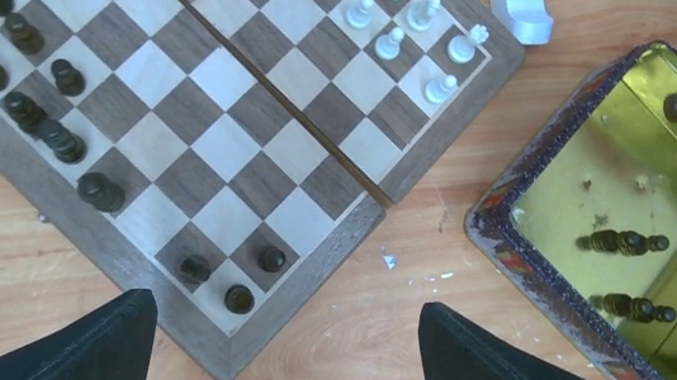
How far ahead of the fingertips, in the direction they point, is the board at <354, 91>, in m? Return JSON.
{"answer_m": 0.208}

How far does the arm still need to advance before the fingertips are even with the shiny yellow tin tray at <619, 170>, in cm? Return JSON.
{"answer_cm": 21.4}

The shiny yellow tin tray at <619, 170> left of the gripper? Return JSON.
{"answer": false}

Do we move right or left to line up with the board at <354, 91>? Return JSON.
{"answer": "right"}

